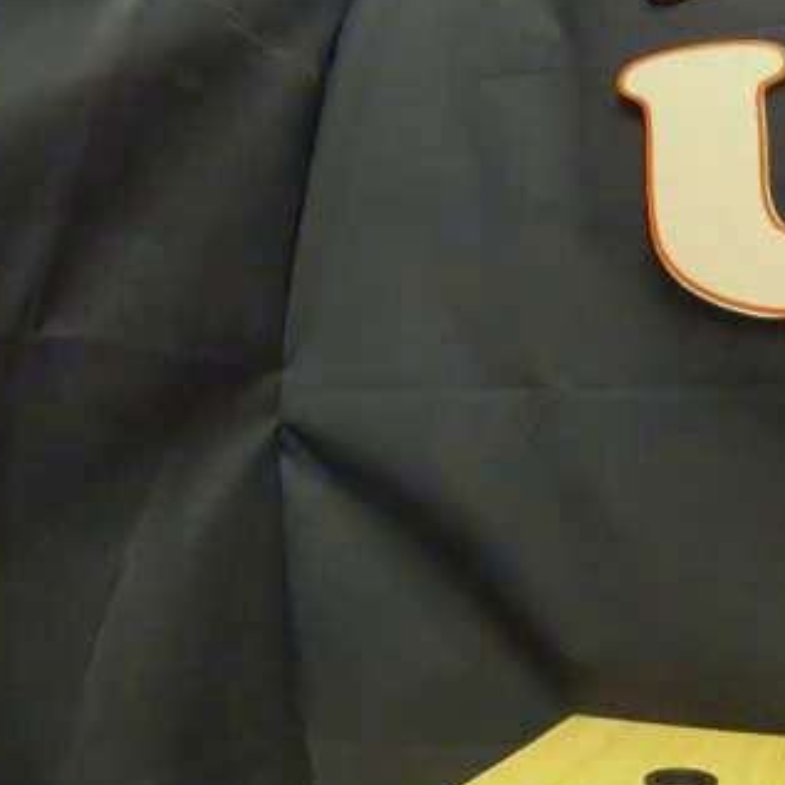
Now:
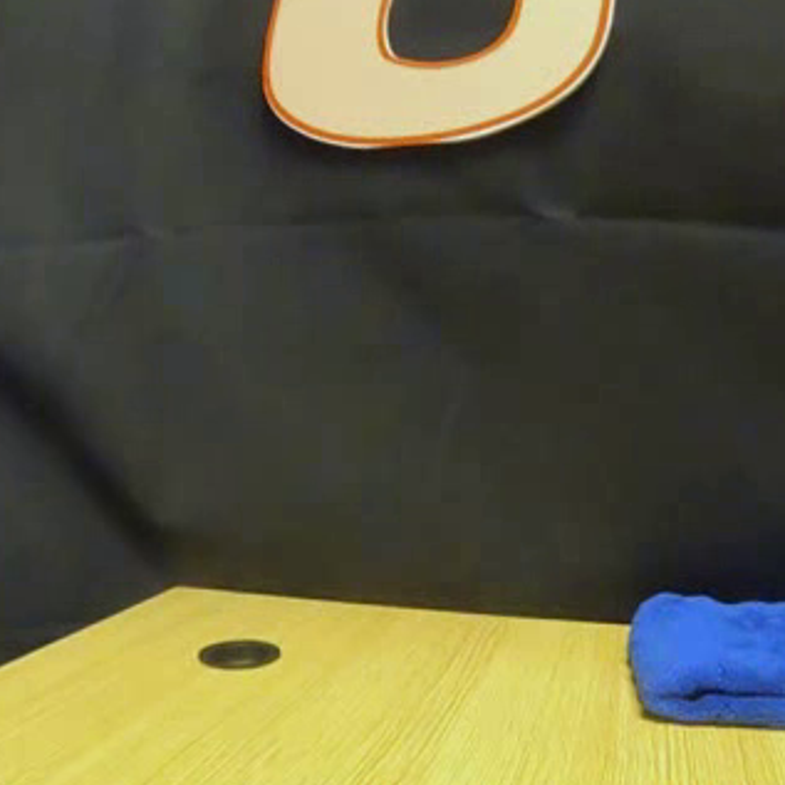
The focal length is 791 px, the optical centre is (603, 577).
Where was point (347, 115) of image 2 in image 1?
[748, 283]
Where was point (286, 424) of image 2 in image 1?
[706, 570]
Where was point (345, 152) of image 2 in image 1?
[747, 319]
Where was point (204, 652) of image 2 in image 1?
[647, 778]
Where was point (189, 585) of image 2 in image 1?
[586, 714]
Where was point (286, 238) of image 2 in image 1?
[703, 400]
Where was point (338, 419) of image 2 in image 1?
[758, 567]
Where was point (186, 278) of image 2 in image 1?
[604, 432]
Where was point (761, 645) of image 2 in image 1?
out of view
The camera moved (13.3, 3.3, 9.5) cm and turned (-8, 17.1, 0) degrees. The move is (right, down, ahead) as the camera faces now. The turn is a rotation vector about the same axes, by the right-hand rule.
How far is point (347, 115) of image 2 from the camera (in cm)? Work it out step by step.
Same point in image 1: (748, 283)
Lens distortion: too large to triangulate
Depth by eye ≈ 47.1 cm
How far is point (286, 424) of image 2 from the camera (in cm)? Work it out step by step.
Same point in image 1: (706, 570)
Lens distortion: too large to triangulate
Depth by eye ≈ 57.2 cm
